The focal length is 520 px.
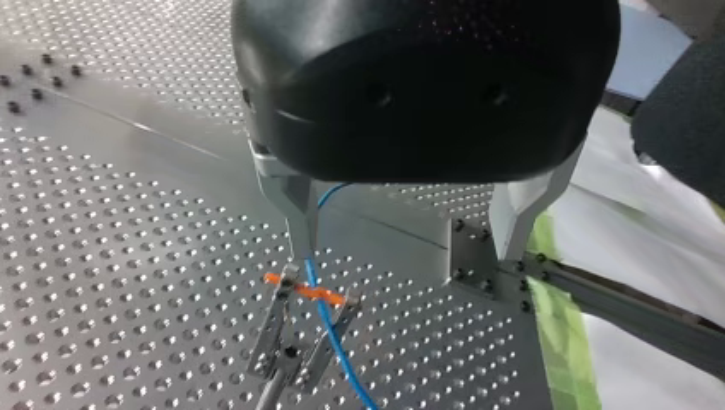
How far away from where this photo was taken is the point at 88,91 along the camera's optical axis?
51.0 cm

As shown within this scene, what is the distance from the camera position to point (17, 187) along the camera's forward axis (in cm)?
39.2

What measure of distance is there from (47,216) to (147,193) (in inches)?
3.02

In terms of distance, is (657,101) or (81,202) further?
(657,101)

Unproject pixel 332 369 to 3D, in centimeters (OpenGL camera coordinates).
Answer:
(-2.6, -10.6, -37.2)

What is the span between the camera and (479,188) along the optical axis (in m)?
0.647

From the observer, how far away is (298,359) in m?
0.222

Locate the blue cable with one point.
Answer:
(330, 328)

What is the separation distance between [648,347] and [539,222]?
0.603ft

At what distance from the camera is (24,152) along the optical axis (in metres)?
0.421

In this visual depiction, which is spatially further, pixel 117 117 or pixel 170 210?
pixel 117 117

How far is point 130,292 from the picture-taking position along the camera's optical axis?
0.360 m

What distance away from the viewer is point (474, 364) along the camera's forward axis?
1.394 ft

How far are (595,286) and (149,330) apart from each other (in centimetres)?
47.0

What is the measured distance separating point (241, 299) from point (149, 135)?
0.675 ft

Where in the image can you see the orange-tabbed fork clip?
(327, 296)

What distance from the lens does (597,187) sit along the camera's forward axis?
0.794 m

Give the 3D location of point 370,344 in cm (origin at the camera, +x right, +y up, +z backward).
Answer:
(0.1, -9.5, -40.2)
